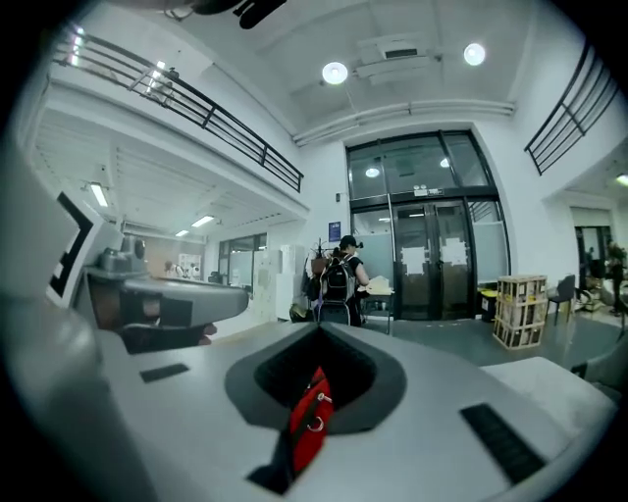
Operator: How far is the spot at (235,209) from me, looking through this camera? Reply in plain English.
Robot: Maybe 3.42 m.
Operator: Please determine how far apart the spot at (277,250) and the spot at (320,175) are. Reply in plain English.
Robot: Around 2.17 m, point to point.
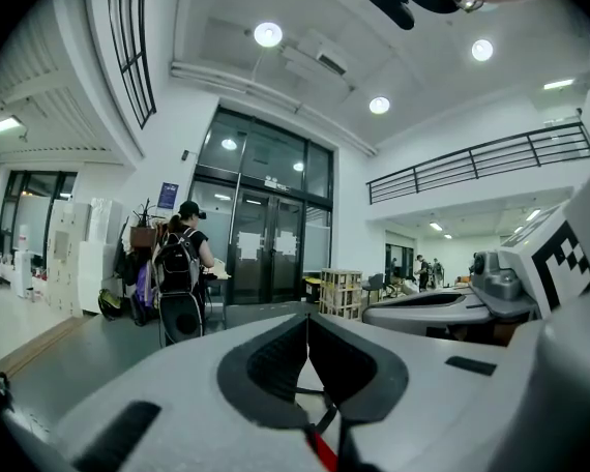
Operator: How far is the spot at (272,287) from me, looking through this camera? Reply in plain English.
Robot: Maybe 3.33 m.
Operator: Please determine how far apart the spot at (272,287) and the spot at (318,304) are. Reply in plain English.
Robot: Around 1.11 m, point to point.
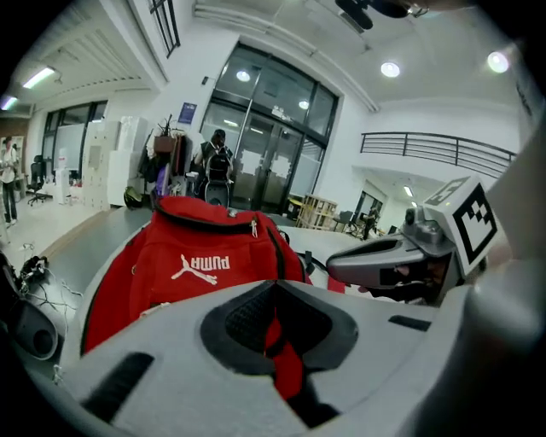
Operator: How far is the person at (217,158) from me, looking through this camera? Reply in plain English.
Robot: Maybe 1.44 m.
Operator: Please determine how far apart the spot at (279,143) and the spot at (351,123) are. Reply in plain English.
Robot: Around 2.64 m, point to point.
